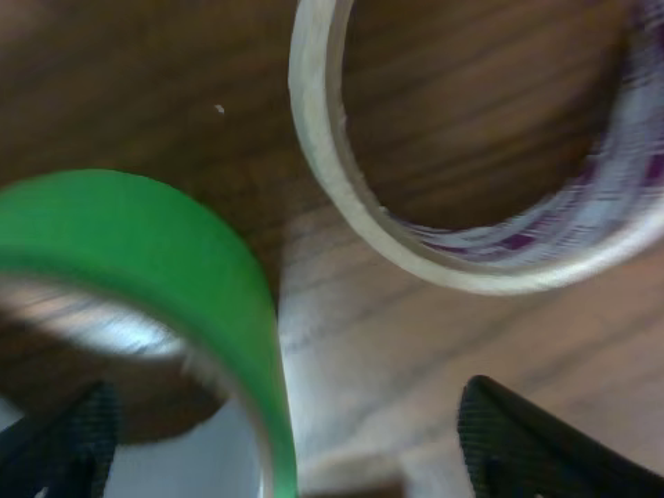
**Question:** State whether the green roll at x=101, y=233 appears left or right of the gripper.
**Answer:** left

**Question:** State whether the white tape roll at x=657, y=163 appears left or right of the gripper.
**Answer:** right

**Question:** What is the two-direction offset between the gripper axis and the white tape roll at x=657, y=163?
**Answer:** 80 millimetres to the right / 48 millimetres up

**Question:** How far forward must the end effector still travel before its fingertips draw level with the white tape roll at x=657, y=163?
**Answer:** 24 millimetres

